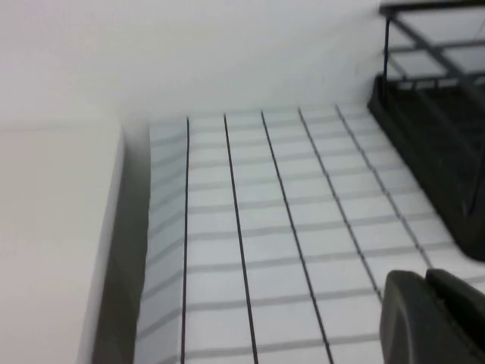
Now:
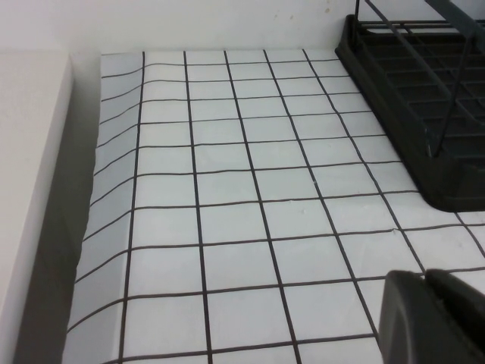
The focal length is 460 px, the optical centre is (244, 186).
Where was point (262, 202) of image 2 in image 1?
[304, 259]
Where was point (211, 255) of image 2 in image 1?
[258, 314]
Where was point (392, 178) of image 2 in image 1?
[430, 232]
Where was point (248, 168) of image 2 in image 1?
[289, 225]
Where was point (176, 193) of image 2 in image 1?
[224, 253]
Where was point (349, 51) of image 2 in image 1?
[381, 108]
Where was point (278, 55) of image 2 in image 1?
[312, 113]
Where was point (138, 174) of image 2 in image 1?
[188, 235]
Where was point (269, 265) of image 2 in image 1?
[313, 323]
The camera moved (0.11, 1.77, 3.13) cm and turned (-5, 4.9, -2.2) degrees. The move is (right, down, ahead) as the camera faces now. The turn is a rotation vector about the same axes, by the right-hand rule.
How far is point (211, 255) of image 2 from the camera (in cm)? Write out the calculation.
In image 1: (258, 314)
Lens distortion: small
With the camera's turn undone = (258, 314) rotated by (5, -4.9, 2.2) degrees = (215, 271)
Disparity in y = 271 - 255 = 16 px
Pixels from centre = 271 - 186 = 85 px
Depth = (focal length * move down - pixels from centre * move ahead) / disparity = (460 * 1.77 - 85 * 3.13) / 16 = (814.2 - 266.05) / 16 = 548.15 / 16 = 34.3 cm
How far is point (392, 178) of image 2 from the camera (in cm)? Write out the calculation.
In image 1: (430, 232)
Lens distortion: small
With the camera's turn undone = (430, 232) rotated by (5, -4.9, 2.2) degrees = (384, 197)
Disparity in y = 197 - 178 = 19 px
Pixels from centre = 197 - 186 = 11 px
Depth = (focal length * move down - pixels from centre * move ahead) / disparity = (460 * 1.77 - 11 * 3.13) / 19 = (814.2 - 34.43) / 19 = 779.77 / 19 = 41.0 cm
